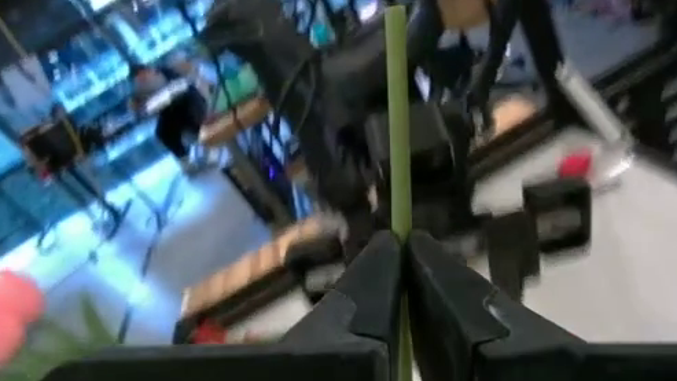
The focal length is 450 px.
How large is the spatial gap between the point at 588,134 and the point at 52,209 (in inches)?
197.55

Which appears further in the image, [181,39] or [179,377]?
[181,39]

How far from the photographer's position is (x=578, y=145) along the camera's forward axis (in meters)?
0.64

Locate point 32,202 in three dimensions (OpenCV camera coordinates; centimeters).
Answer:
(-296.9, 11.7, 444.7)

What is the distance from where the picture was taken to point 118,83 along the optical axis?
13.012 ft

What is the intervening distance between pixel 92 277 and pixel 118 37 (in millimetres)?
2089

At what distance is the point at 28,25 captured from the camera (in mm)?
3967

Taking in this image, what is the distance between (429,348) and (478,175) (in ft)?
2.14

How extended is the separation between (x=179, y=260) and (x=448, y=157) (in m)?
3.10

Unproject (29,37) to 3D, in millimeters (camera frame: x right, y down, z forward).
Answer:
(-2721, -1347, 3991)

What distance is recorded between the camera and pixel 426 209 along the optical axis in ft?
0.89

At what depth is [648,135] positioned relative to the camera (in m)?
0.70

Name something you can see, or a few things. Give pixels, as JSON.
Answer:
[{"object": "thin green stem", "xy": [397, 120]}]

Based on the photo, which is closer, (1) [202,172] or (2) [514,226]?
(2) [514,226]

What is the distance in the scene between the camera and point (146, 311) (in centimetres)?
277.4

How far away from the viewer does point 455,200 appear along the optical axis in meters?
0.27

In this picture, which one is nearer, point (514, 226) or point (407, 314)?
point (407, 314)

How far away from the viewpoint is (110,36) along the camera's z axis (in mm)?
4008
